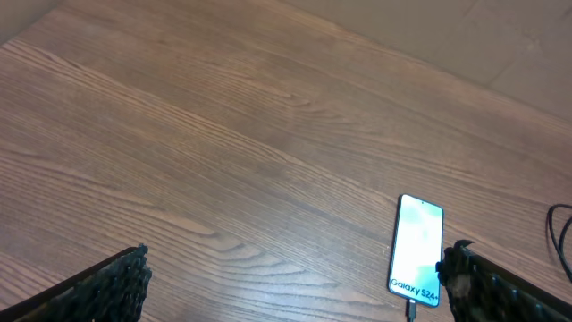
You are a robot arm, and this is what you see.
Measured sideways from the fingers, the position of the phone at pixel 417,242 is two hundred one millimetres to the right.
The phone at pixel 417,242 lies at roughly four hundred forty-three millimetres from the camera.
